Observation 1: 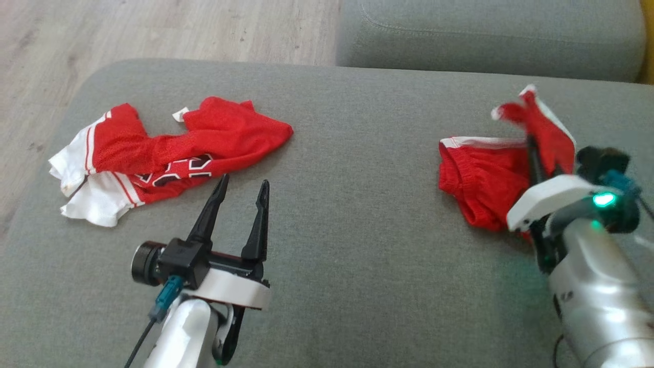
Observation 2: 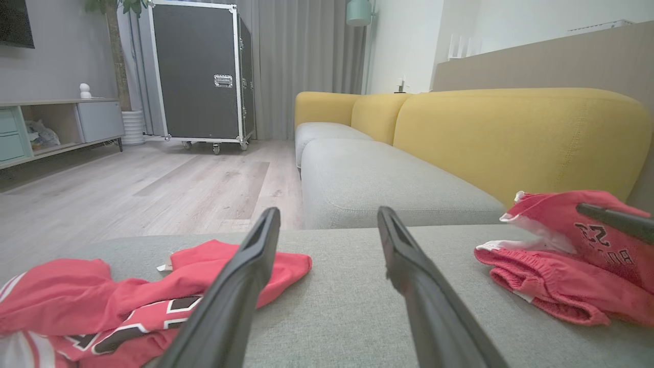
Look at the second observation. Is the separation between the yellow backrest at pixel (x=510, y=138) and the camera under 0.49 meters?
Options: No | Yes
No

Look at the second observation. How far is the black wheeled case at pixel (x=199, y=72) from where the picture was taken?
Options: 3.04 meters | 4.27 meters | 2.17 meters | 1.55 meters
2.17 meters

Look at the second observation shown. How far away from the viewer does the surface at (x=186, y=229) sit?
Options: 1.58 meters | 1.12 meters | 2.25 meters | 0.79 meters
1.12 meters

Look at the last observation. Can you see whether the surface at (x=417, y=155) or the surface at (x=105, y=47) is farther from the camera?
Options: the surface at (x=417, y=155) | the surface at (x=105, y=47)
the surface at (x=105, y=47)

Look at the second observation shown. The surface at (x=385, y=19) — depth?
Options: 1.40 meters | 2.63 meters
2.63 meters

